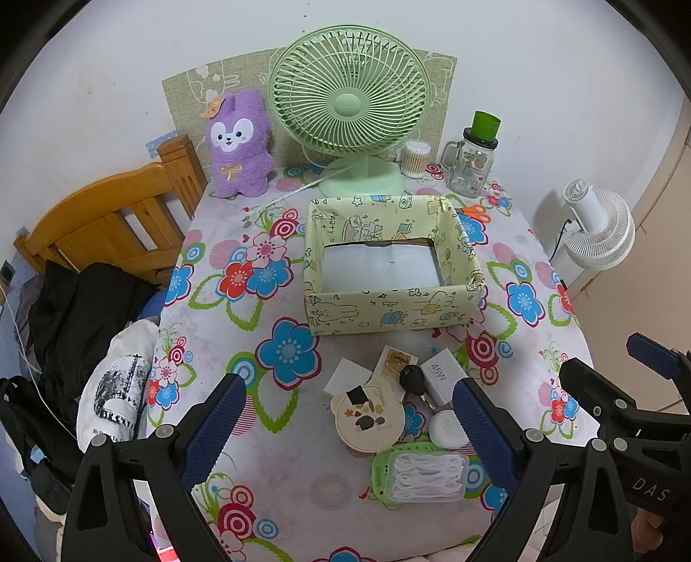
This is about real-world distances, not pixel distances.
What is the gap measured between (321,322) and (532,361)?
12.21 inches

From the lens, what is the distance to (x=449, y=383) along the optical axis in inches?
10.75

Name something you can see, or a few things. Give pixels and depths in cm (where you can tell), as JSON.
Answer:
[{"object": "yellow-green patterned box", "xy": [391, 307], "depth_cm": 27.6}, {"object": "black key fob", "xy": [412, 379], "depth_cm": 27.5}, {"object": "green desk fan", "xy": [350, 104], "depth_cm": 28.2}, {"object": "white round case", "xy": [447, 428], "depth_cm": 24.8}, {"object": "round cream tin", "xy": [369, 418], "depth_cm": 24.7}, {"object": "white floor fan", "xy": [598, 231]}]

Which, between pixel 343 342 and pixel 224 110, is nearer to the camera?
pixel 343 342

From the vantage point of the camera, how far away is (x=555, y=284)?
15.24 inches

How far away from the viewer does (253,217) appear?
17.84 inches

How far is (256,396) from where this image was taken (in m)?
0.290

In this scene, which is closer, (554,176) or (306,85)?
(306,85)

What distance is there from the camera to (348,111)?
29.2 centimetres

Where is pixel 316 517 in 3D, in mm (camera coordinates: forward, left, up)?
(206, 33, -260)

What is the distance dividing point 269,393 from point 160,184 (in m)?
0.541

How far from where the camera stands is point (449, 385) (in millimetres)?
272

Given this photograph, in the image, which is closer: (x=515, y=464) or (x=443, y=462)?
(x=515, y=464)

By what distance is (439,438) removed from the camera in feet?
0.798

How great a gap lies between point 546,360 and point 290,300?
0.399m

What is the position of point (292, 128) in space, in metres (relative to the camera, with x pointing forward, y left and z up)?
(0.346, 0.079, 0.230)

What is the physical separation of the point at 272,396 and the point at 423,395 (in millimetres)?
182

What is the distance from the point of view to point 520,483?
0.042 meters
